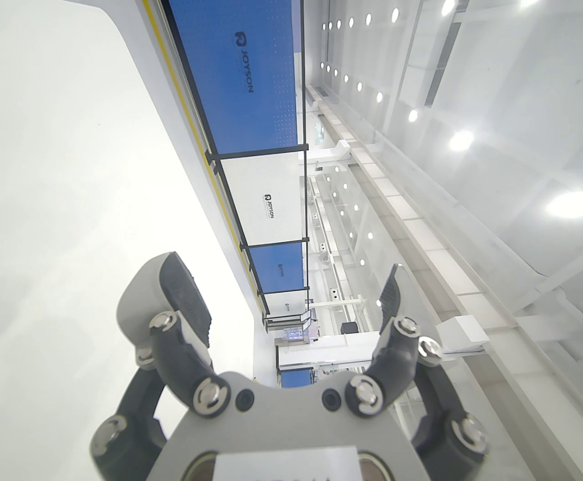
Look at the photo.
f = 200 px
How far does the point at (401, 182) lie from the point of view of this shot?
Answer: 4.53 meters
Tell me the distance from the viewpoint to the point at (337, 324).
Answer: 4.84 meters
How far is the point at (283, 352) from where the picture was taken?
Answer: 3.91 meters
